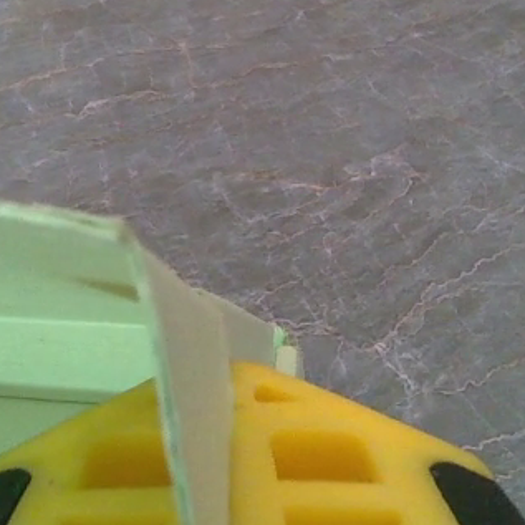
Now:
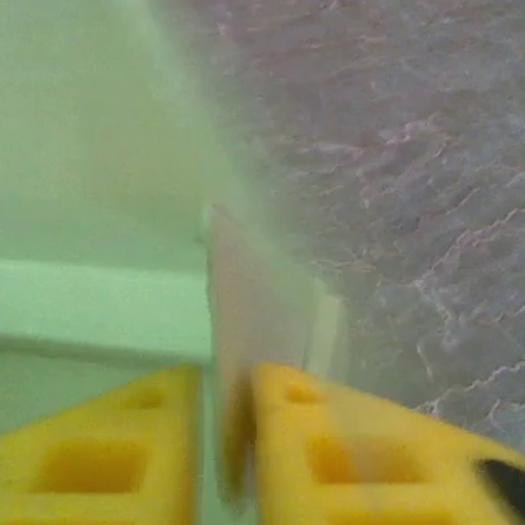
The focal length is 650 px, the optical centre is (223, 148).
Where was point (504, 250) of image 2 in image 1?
[470, 307]
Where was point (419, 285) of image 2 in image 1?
[381, 349]
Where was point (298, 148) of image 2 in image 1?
[259, 187]
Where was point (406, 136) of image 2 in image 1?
[372, 172]
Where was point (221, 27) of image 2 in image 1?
[181, 43]
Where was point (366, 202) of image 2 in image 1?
[329, 251]
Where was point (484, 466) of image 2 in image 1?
on the gripper
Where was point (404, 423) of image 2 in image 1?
on the gripper
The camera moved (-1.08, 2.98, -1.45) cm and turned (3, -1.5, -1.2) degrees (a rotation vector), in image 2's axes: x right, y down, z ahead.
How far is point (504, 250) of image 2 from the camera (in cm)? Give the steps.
Match in image 1: (470, 307)
Lens distortion: small
Corrected for the turn = (470, 307) rotated by (-3, 1.5, 1.2) degrees = (490, 351)
Shift in y = 351 − 250 = 101 px
Pixels from centre = 351 − 148 = 203 px
Depth = (focal length × move down − pixels from centre × move ahead) / shift = (650 × 2.98 − 203 × (-1.45)) / 101 = (1937 − (-294.35)) / 101 = 2231.35 / 101 = 22.1 cm
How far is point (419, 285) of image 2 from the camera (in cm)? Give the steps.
Match in image 1: (381, 349)
Lens distortion: small
Corrected for the turn = (381, 349) rotated by (-3, 1.5, 1.2) degrees = (397, 392)
Shift in y = 392 − 285 = 107 px
Pixels from centre = 392 − 148 = 244 px
Depth = (focal length × move down − pixels from centre × move ahead) / shift = (650 × 2.98 − 244 × (-1.45)) / 107 = (1937 − (-353.8)) / 107 = 2290.8 / 107 = 21.4 cm
